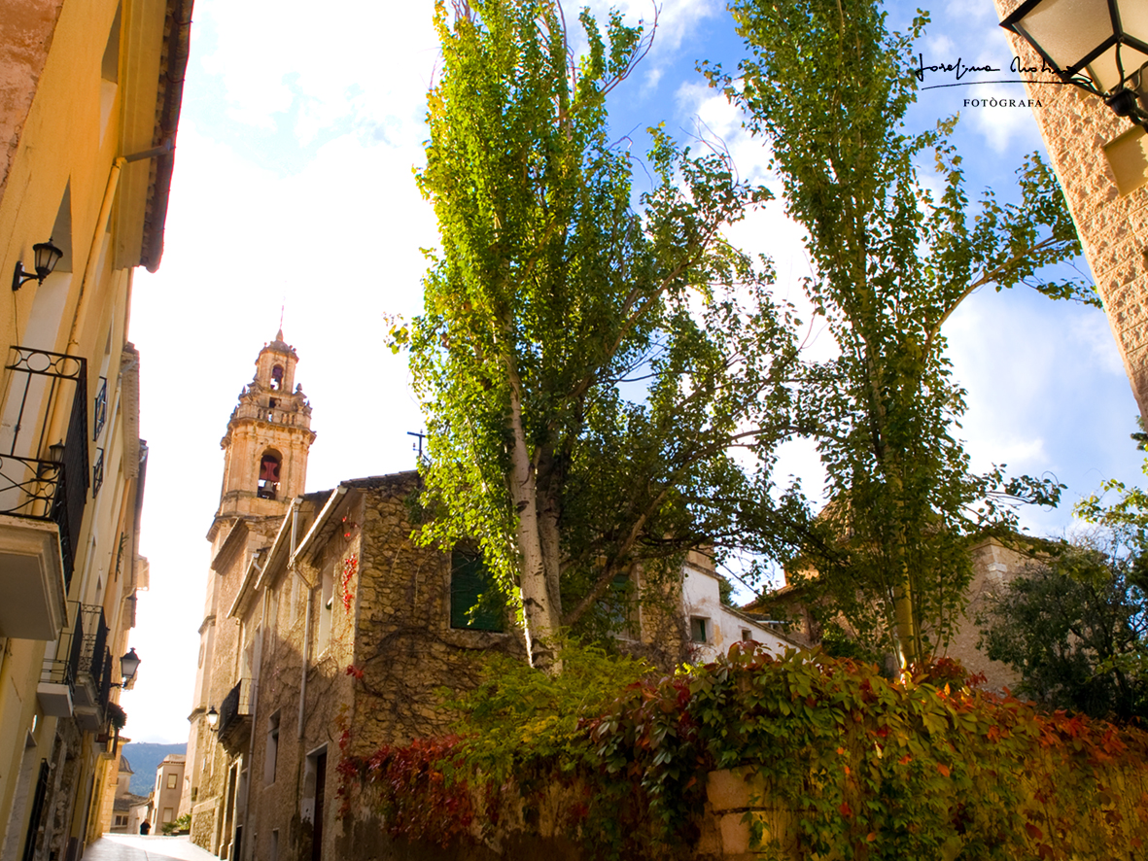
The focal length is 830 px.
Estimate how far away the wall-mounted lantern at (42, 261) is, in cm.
475.0
